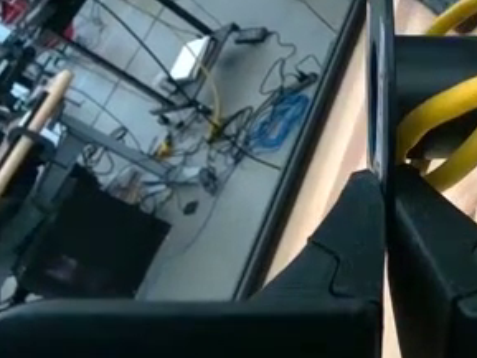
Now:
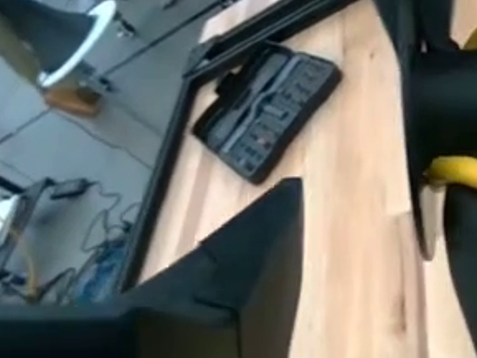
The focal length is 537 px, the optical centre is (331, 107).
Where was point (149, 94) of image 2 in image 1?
out of view
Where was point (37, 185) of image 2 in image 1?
[224, 29]
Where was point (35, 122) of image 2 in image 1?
out of view
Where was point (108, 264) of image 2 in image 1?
[282, 108]
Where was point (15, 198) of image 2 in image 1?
[206, 39]
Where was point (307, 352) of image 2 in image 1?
out of view
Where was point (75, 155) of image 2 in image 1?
[256, 6]
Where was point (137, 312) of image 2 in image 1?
on the gripper
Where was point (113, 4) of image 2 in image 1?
out of view
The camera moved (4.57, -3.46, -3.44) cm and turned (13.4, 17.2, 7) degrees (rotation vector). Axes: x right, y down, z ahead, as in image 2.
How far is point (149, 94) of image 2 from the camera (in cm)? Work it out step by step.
Match in image 1: out of view, so can't triangulate
Depth ~ 307.5 cm
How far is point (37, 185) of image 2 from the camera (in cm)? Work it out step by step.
Match in image 1: (224, 29)
Lens distortion: small
Corrected for the turn = (224, 29) rotated by (-13.4, -17.2, -7) degrees = (38, 180)
Shift in y = 180 - 185 = -5 px, too small to triangulate
Depth ~ 294.4 cm
